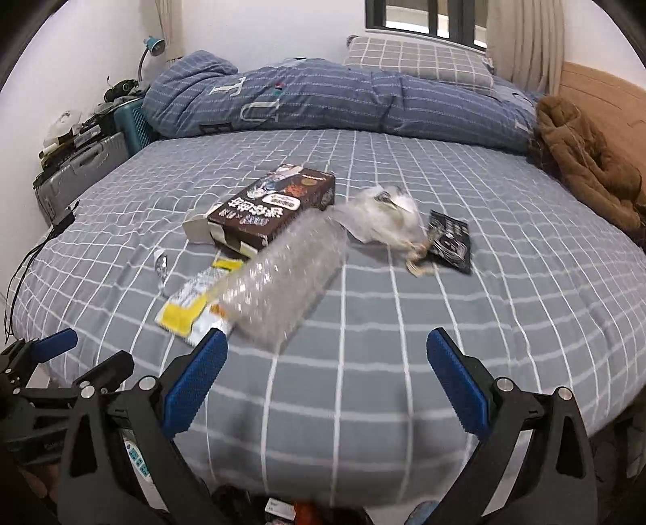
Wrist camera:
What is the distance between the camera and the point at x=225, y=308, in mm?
Around 174 millimeters.
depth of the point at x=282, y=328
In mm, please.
Around 187 millimeters.
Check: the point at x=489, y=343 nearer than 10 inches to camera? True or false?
True.
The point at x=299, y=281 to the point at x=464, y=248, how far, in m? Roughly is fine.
Around 0.20 meters.
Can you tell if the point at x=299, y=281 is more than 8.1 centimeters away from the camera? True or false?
True.
